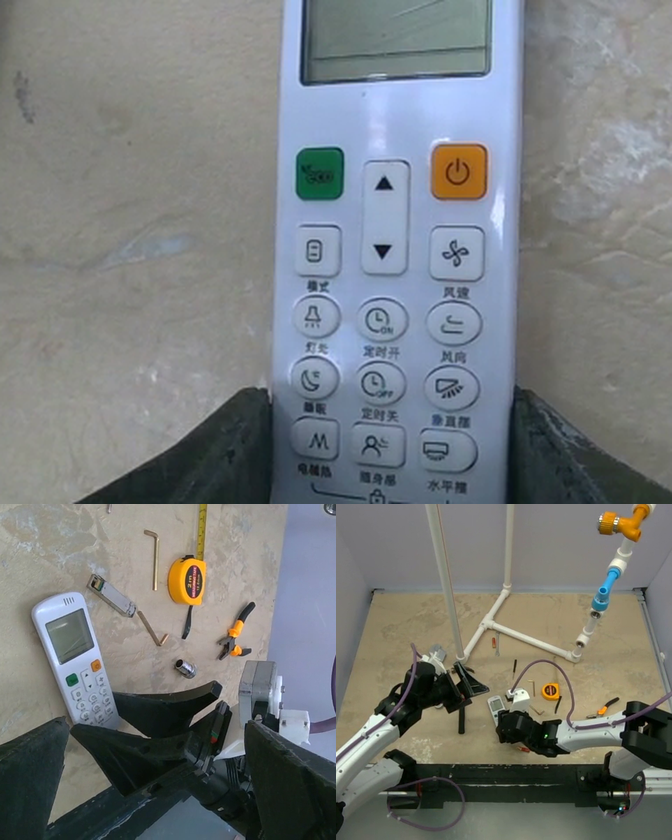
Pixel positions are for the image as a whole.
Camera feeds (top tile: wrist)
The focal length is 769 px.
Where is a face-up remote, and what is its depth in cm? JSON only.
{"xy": [392, 198], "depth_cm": 13.3}
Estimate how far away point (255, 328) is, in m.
0.168
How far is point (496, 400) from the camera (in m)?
0.128
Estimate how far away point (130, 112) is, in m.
0.176
